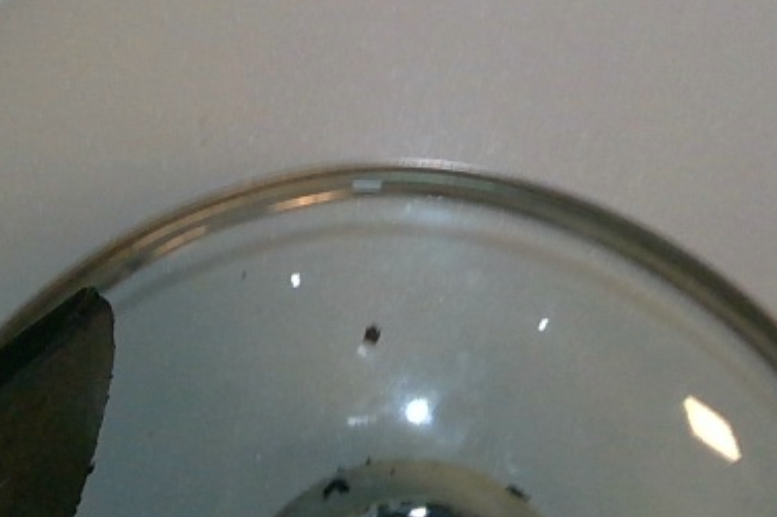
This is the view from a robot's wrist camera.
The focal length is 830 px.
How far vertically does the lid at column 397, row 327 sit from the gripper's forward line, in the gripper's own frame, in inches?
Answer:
3.0 inches down
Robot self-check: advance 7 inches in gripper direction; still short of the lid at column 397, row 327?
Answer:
nope
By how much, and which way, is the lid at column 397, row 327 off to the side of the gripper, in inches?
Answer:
0.1 inches left
